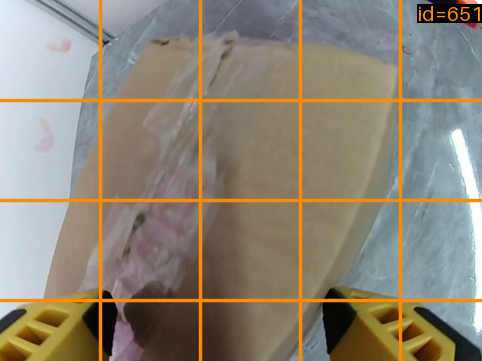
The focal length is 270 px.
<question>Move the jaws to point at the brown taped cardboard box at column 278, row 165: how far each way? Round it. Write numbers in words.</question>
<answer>right two centimetres; up five centimetres</answer>
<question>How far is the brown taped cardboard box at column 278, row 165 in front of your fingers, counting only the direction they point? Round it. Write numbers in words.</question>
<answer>two centimetres</answer>
